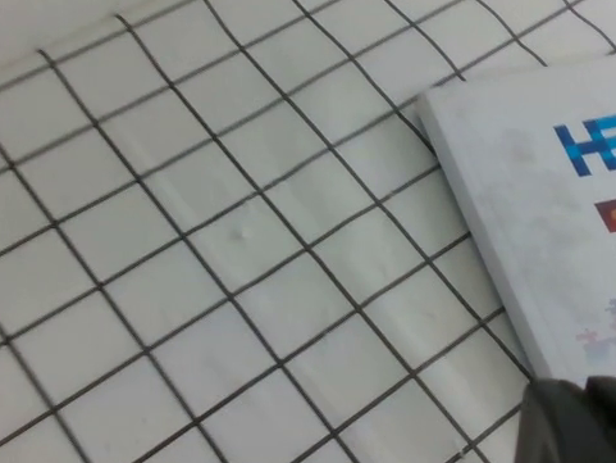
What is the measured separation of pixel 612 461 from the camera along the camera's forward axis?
8.7cm

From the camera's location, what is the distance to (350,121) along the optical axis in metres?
0.458

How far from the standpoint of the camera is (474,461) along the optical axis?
372 millimetres

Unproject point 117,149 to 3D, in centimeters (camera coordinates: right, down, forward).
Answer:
(-10.5, -4.5, 42.4)

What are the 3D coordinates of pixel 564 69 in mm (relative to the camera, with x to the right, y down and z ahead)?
(160, -101, 497)

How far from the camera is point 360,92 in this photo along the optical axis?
1.537 feet

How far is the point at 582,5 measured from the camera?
0.528 metres

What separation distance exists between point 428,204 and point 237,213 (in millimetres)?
108

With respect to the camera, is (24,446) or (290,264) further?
(290,264)

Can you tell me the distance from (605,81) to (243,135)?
9.12 inches

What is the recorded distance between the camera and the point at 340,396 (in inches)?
14.86

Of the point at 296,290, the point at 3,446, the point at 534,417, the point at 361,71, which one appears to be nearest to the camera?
the point at 534,417

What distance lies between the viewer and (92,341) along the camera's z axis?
0.372 metres

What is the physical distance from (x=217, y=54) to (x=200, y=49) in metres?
0.010

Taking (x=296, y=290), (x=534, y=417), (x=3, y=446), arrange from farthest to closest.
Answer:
1. (x=296, y=290)
2. (x=3, y=446)
3. (x=534, y=417)

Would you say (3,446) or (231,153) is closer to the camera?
(3,446)

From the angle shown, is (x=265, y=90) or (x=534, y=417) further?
(x=265, y=90)

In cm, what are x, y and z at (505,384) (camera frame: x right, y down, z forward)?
(9.9, 7.7, 39.4)

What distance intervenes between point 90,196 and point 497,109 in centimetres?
24.5

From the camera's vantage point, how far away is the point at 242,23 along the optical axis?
0.476 metres

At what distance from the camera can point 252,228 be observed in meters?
0.416

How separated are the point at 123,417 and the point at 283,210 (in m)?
0.139

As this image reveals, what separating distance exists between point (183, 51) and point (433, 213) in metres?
0.175
